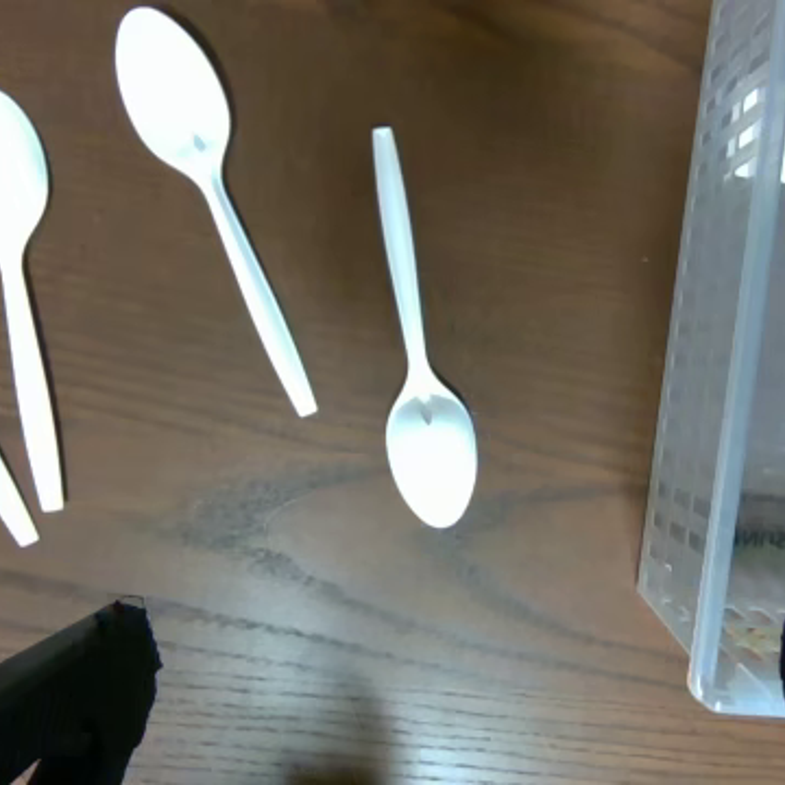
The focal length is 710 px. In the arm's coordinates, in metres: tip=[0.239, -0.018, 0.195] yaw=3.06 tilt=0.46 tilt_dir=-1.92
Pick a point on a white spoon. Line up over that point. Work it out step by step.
White spoon: at (428, 421)
Going straight down, the gripper lands at: (394, 467)
Error right in the picture ~ 0.013 m
Error up in the picture ~ 0.020 m
Picture right, in the arm's axes = (cos(yaw), sin(yaw)) = (cos(3.06), sin(3.06)) = (-0.997, 0.082)
Picture up, in the arm's axes = (-sin(yaw), cos(yaw)) = (-0.082, -0.997)
Move = error right * picture right + error up * picture up = 0.013 * (-0.997, 0.082) + 0.020 * (-0.082, -0.997) = (-0.015, -0.019) m
New position = tip + move = (0.239, -0.018) + (-0.015, -0.019) = (0.224, -0.037) m
Length of the move = sqrt((-0.015)**2 + (-0.019)**2) = 0.024 m
Already lined up (within 0.02 m)? 0.024 >= 0.02, so no
